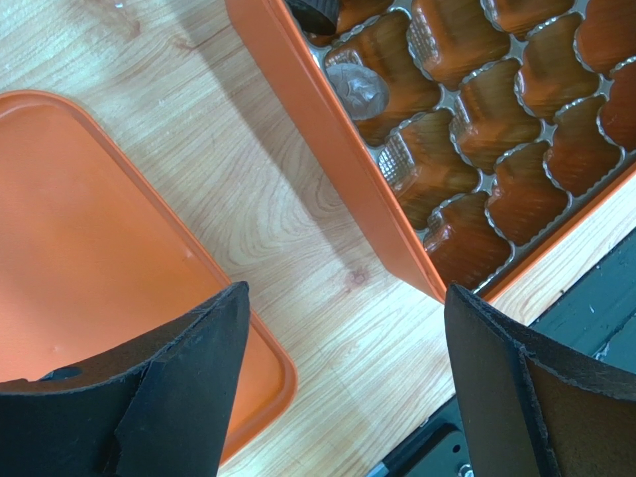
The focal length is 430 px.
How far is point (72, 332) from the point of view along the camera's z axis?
0.196 meters

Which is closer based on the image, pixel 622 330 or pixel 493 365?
pixel 493 365

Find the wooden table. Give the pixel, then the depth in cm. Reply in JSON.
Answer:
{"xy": [247, 198], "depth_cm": 21.2}

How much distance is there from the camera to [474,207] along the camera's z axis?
0.693 feet

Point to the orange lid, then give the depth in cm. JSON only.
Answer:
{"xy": [38, 229], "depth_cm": 18.5}

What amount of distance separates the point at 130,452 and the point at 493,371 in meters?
0.074

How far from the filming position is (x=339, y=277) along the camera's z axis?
0.236 m

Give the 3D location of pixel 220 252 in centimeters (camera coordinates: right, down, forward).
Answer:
(-4.7, 0.7, 21.2)

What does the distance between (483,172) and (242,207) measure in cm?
11.6

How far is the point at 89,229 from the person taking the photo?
0.190 metres

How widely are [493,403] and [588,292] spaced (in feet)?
0.868

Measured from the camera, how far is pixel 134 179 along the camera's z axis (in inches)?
7.49

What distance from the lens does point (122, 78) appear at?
18.5 cm

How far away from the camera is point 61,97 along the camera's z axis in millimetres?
175

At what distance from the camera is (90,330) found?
0.650 ft

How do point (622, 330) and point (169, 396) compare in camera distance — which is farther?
point (622, 330)

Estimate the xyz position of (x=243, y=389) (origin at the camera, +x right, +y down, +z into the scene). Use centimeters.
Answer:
(-3.9, 7.9, 22.7)

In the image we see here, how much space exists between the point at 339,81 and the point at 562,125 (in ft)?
0.441

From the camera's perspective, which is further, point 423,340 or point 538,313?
point 538,313
